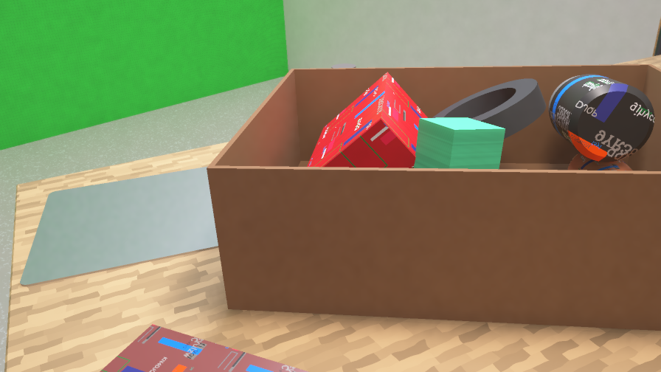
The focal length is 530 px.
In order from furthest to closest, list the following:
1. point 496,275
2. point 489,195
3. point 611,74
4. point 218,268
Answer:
point 611,74, point 218,268, point 496,275, point 489,195

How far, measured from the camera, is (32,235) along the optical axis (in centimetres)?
54.0

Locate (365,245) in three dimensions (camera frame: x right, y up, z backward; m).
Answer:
(0.025, -0.042, -0.375)

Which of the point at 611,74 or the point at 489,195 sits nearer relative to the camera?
the point at 489,195

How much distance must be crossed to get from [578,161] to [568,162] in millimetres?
104

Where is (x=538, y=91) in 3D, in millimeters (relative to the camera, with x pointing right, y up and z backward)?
(193, 88, -492)

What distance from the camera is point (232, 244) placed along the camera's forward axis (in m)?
0.389

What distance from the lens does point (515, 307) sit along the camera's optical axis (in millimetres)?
381

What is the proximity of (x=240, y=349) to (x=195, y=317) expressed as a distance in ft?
0.178

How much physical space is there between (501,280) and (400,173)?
108 millimetres

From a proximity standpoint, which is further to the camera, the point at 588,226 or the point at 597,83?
the point at 597,83

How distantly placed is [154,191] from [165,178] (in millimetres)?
35

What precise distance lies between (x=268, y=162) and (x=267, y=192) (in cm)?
15.4

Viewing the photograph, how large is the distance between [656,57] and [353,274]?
1.065 metres

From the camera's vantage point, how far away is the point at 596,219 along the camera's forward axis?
344 mm

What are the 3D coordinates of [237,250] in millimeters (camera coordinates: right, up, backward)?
(-68, -47, -391)

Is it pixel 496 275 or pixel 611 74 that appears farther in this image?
pixel 611 74

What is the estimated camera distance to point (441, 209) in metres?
0.356

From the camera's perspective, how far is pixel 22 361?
376 millimetres

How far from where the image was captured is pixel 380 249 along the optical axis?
14.76 inches

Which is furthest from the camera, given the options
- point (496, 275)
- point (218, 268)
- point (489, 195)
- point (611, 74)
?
point (611, 74)

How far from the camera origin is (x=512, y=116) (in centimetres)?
47.1

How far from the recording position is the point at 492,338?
0.377 metres
